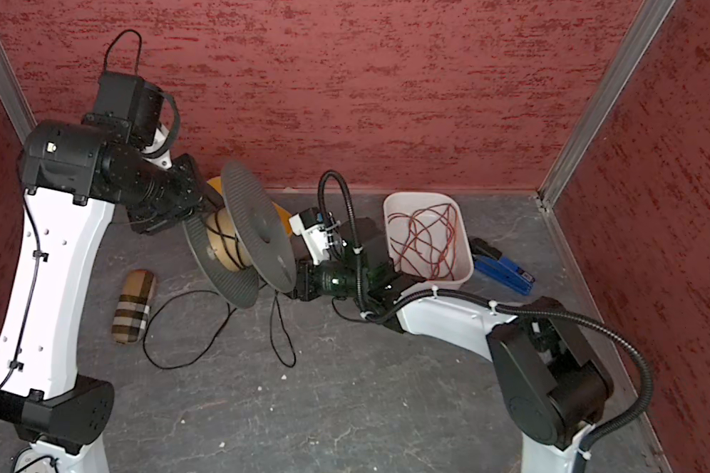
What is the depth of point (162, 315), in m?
1.029
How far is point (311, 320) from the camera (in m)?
1.016
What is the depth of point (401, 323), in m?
0.711
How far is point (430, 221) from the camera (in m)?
1.175
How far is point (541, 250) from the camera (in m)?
1.139
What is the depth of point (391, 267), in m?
0.766
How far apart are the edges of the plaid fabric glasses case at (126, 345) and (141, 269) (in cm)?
16.3
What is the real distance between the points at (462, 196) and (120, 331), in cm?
82.9
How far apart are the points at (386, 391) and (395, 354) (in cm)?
7.7
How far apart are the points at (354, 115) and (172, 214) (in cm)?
60.5
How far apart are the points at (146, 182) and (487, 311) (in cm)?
40.1
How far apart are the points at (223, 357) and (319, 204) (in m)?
0.359
